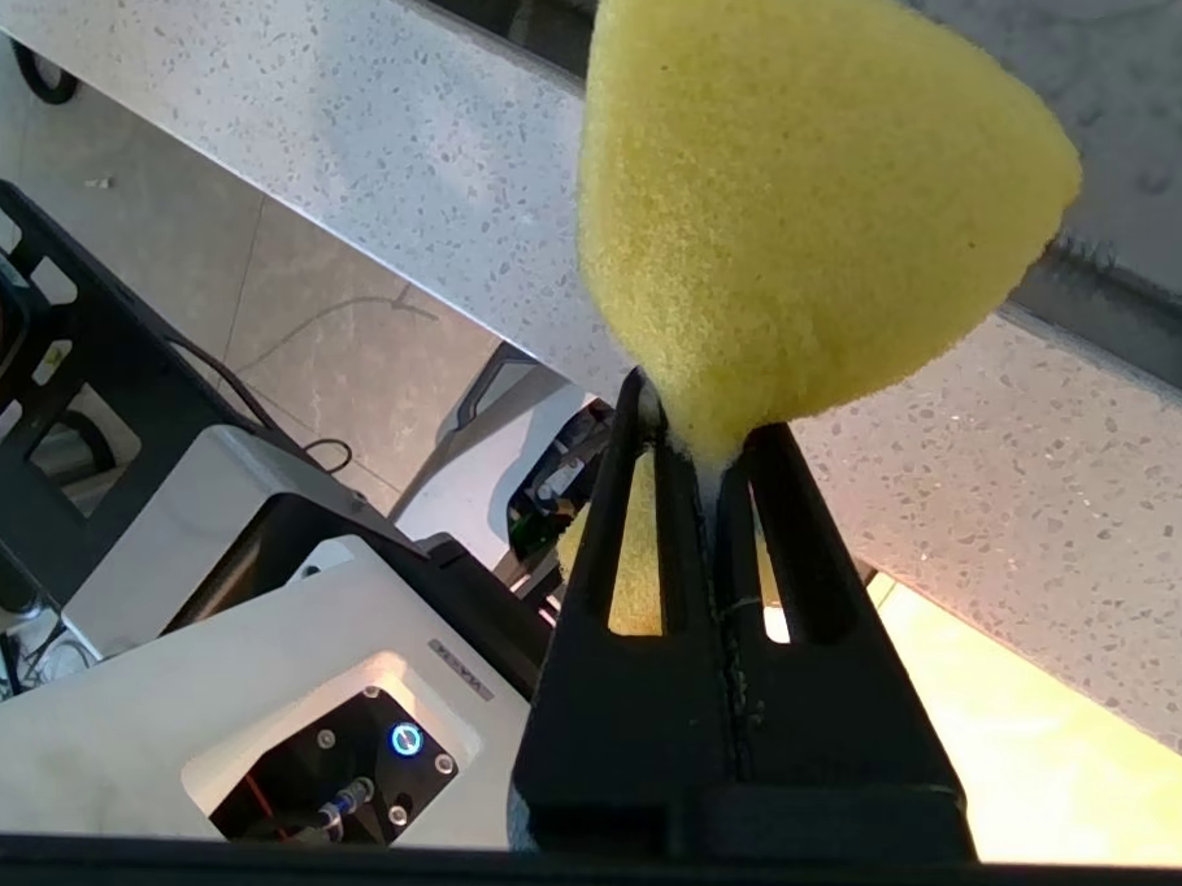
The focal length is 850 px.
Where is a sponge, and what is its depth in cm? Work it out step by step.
Position in the image: (807, 198)
Endpoints: (590, 295), (946, 29)
Size in the image = sqrt((946 - 590)^2 + (295 - 29)^2) = 444 px
Real size: about 4.9 cm
Distance from the camera = focal length * real size / size in the image = 850 * 4.9 / 444 = 9.4 cm
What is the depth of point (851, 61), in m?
0.087
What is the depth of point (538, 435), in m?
1.102
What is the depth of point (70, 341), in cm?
46.8
